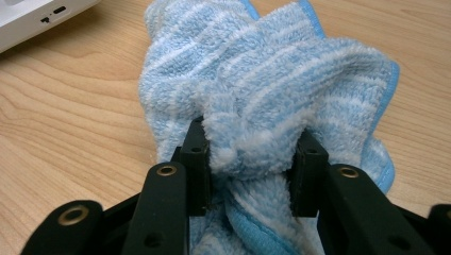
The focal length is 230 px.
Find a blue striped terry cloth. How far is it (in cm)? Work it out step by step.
Pixel: (248, 70)
Opposite edges: (151, 126), (374, 126)
Apparent size = 374 − 151 = 223 px
Real size ≈ 10.0 cm
Depth = focal length × real size ÷ apparent size = 230 × 10.0 ÷ 223 = 10.3 cm
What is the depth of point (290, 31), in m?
0.112
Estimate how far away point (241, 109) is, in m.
0.088
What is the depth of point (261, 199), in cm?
8.1
